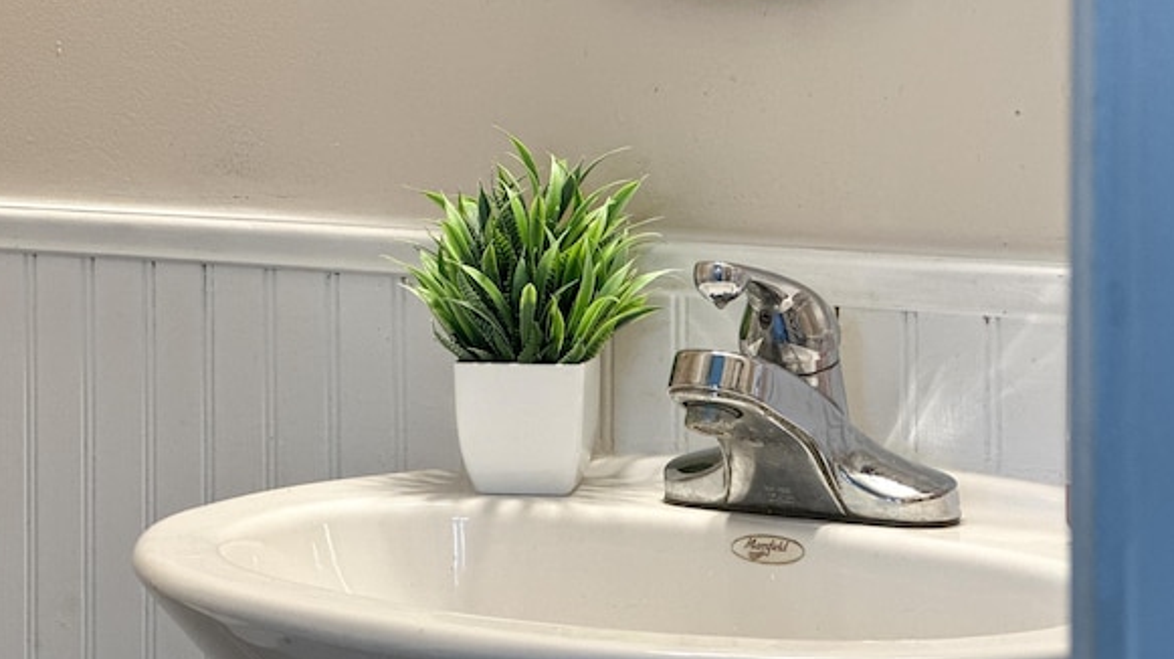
### how far is point x=128, y=508 from the faucet lever handle at x=774, y=316 in real life
[centimeters]
~55 centimeters

### Let me know the depth of the chrome faucet. [centimeters]
~134 centimeters

### Is the gap between the camera and the faucet lever handle smaller than 270 centimeters? Return a boolean.
True

### Ranking the white ceramic planter and the sink rim by distance from the camera, which comes out farther?
The white ceramic planter

### Does the camera see the artificial green plant at a greater distance than point x=1140, y=463? Return a boolean.
True

### Point x=411, y=534 — depth? [centimeters]
~141 centimeters

### Not the pixel distance, the real one: how far is the sink rim at x=538, y=643 from the white ceramic planter at x=526, y=425? [centimeters]
~33 centimeters

### please estimate depth for point x=124, y=239
[centimeters]
~172 centimeters

